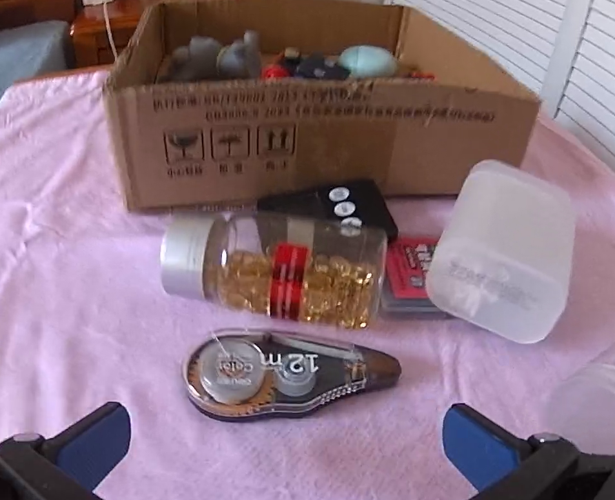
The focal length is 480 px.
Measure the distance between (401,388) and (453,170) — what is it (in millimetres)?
149

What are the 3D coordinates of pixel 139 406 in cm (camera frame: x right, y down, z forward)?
(-6.7, 6.1, 17.6)

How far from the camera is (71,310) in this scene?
0.21 meters

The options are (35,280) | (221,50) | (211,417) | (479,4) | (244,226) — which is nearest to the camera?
(211,417)

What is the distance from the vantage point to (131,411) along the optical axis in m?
0.17

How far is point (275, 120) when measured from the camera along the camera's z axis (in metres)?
0.24

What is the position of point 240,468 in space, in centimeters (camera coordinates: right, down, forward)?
(-2.4, 7.9, 16.1)

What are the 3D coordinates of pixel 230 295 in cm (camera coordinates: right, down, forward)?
(-3.2, 1.9, 19.9)

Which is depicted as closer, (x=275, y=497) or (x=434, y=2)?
(x=275, y=497)

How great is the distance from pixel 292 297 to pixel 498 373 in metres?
0.10

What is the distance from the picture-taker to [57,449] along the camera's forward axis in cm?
8.8

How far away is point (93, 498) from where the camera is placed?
0.218ft

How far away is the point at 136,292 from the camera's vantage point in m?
0.22

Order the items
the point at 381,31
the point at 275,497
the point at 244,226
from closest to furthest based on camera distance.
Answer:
the point at 275,497, the point at 244,226, the point at 381,31

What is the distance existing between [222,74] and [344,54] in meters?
0.13

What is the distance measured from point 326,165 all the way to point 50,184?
0.586 ft

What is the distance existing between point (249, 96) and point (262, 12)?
0.813 feet

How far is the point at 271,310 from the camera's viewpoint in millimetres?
197

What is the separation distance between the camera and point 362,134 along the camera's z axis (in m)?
0.26

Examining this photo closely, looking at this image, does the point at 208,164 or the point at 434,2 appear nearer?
the point at 208,164

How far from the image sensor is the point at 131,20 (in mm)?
819

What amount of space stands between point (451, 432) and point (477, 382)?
0.08 m

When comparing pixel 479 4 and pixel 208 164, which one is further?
pixel 479 4
